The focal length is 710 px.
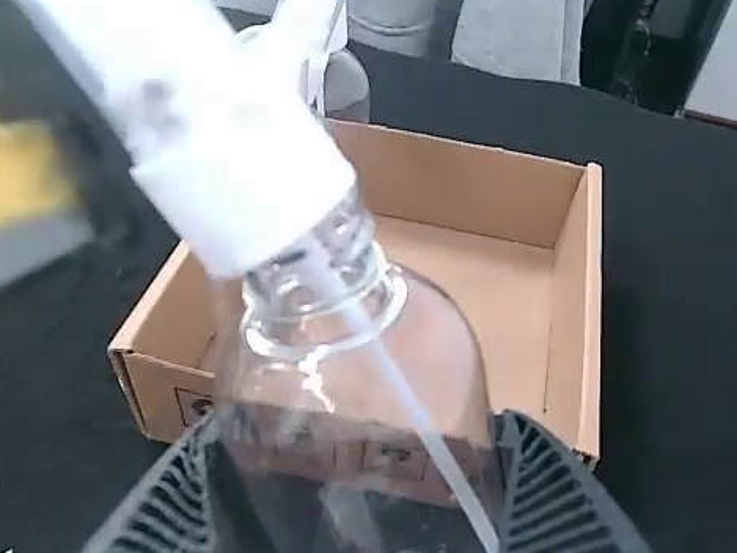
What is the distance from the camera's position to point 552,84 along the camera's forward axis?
0.428m

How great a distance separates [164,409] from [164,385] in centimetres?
1.4

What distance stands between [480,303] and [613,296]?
0.198 feet

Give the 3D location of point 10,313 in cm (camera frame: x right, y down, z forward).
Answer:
(-14.5, 1.5, 29.6)

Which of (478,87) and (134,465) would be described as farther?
(478,87)

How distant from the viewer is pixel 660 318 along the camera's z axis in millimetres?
303

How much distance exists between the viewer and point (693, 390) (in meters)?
0.277

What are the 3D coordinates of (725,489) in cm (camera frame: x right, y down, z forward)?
(12.7, 7.6, 24.8)

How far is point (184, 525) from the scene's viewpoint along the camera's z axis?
0.101 metres

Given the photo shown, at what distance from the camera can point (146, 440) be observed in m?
0.257

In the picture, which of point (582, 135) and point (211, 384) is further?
point (582, 135)

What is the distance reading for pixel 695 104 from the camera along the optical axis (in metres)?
1.165

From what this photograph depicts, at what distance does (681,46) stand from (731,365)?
3.198 feet

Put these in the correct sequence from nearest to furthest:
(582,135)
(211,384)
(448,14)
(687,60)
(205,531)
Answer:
(205,531) < (211,384) < (582,135) < (448,14) < (687,60)

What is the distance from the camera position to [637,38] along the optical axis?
43.11 inches

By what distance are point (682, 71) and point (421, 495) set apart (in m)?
1.186

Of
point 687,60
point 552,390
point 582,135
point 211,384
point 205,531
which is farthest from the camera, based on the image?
point 687,60

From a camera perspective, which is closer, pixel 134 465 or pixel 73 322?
pixel 134 465

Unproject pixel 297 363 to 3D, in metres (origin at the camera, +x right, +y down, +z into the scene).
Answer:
(-0.009, 0.012, 0.094)

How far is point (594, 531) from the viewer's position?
0.093 meters

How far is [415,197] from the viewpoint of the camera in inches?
13.06

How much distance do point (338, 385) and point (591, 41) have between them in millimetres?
1104

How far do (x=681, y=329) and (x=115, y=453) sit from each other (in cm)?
22.9
